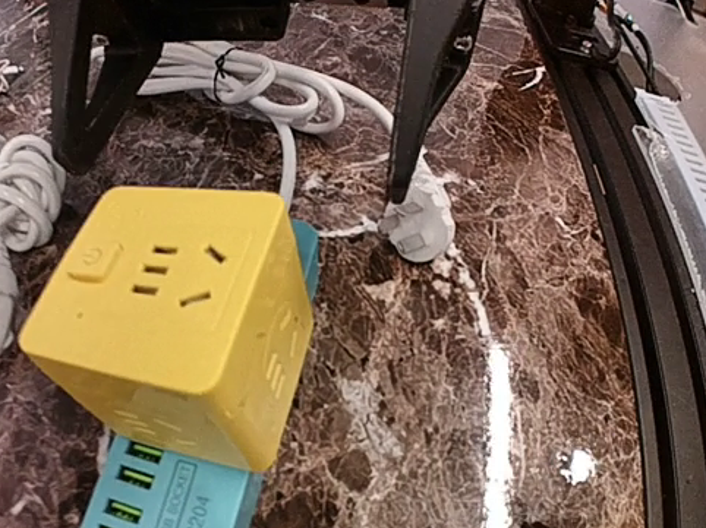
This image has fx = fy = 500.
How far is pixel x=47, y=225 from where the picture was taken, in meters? I'd estimate 0.220 meters.
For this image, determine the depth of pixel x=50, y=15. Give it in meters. The camera is 0.120 meters from pixel x=50, y=15.
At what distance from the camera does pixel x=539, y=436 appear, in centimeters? The depth is 19.2 centimeters.
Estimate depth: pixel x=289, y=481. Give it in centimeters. Roughly 17.4 centimeters from the viewpoint.
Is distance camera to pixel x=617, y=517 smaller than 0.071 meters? no
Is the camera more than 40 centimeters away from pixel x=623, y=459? no
